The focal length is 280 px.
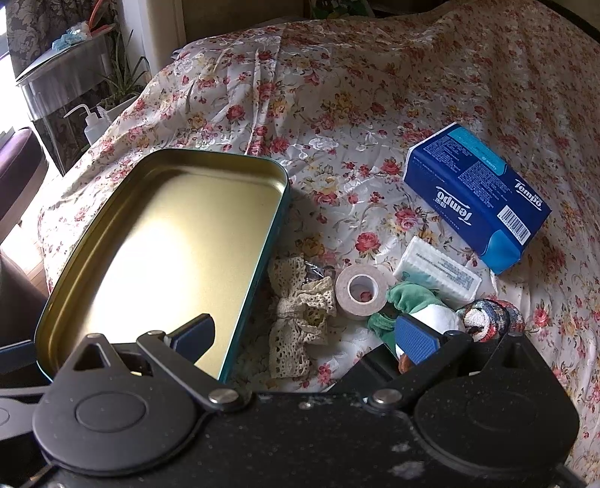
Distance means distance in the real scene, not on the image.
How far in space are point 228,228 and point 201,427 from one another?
24.8 cm

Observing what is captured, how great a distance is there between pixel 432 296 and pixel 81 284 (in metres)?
0.343

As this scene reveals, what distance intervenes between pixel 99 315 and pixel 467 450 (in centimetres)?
30.4

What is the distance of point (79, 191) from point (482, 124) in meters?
0.651

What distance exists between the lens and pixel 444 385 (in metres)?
0.056

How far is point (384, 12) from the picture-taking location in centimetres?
67.7

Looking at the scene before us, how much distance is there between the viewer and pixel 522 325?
18.7 centimetres

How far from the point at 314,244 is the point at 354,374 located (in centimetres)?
13.9

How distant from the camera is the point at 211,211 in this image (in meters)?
0.291

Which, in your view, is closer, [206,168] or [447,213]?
[447,213]

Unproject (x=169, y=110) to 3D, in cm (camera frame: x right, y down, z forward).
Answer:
(-20.2, -20.1, 33.8)

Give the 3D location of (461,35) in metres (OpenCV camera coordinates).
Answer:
(0.368, -0.509, 0.448)

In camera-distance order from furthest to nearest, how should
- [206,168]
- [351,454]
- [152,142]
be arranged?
[152,142] > [206,168] > [351,454]

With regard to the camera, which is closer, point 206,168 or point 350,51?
point 206,168

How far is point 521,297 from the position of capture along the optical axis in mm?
232

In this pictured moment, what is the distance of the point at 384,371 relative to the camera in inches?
6.75

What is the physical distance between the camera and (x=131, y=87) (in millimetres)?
498

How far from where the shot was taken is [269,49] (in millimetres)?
338

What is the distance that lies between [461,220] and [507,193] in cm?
5.9

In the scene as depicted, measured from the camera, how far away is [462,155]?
25.0 cm

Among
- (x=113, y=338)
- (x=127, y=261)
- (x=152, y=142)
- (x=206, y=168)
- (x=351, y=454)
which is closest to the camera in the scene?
(x=351, y=454)

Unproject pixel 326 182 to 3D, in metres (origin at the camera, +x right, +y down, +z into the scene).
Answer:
(0.022, -0.075, 0.313)
